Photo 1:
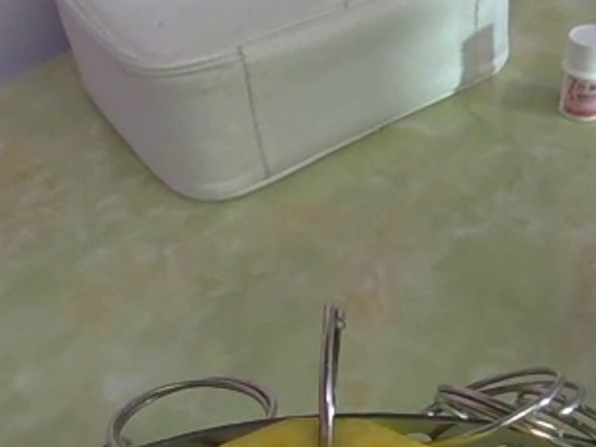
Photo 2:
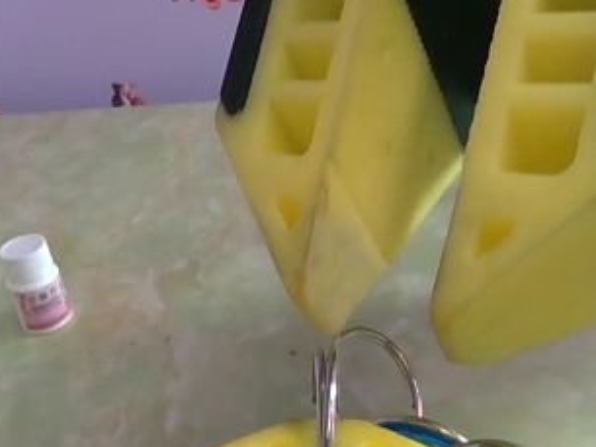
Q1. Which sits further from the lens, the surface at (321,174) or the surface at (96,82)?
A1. surface at (96,82)

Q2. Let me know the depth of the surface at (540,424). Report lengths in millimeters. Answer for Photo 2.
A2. 326

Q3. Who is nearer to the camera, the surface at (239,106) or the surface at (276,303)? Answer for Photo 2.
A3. surface at (239,106)

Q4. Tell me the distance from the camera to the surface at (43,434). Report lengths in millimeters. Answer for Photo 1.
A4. 337

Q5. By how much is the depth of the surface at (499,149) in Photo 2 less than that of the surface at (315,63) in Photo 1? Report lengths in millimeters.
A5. 306

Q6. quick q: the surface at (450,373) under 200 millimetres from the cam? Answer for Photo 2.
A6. no

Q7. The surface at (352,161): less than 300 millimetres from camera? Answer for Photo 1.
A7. no

